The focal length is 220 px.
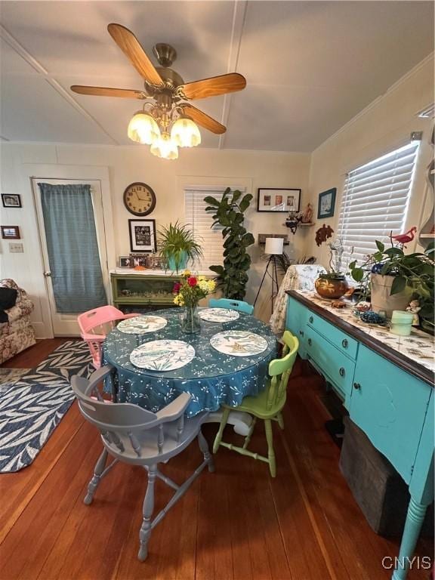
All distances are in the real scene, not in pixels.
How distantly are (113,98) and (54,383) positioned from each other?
104 inches

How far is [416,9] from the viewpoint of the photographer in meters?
1.05

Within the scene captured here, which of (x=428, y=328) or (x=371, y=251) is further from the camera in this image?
(x=371, y=251)

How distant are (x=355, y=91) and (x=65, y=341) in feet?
13.6

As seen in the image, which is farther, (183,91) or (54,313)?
(54,313)

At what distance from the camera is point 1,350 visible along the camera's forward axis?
8.22 feet

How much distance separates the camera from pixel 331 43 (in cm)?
125

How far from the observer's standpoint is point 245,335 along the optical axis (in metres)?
1.56

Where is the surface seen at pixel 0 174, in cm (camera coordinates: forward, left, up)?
(283, 273, 146)

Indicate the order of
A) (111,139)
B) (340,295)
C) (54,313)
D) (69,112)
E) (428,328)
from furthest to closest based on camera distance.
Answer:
1. (54,313)
2. (111,139)
3. (69,112)
4. (340,295)
5. (428,328)

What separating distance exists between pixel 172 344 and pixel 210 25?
1746 millimetres

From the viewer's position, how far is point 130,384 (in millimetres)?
1192

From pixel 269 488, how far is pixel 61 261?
134 inches

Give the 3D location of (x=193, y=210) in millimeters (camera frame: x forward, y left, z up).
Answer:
(3061, 324, 1085)

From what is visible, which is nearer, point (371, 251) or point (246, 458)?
point (246, 458)

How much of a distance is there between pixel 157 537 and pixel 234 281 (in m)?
2.30

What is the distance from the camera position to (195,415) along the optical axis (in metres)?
1.20

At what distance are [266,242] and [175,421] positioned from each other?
227 centimetres

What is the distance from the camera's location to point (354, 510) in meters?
1.24

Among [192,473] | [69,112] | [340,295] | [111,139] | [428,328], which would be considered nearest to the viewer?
[428,328]

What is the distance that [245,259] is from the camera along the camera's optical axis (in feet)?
9.38

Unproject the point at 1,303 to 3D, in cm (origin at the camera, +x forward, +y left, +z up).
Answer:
(255, 244, -16)

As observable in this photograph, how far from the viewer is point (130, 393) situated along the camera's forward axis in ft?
3.96
